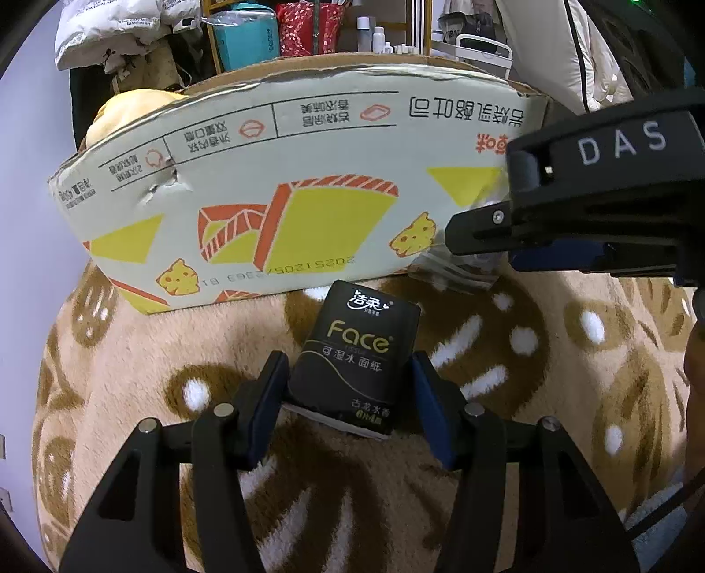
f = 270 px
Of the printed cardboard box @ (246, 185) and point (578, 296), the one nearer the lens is the printed cardboard box @ (246, 185).
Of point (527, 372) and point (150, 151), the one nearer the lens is point (150, 151).
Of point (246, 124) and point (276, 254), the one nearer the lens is point (246, 124).
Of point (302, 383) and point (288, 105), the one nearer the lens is point (288, 105).
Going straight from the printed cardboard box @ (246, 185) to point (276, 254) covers 40 mm.
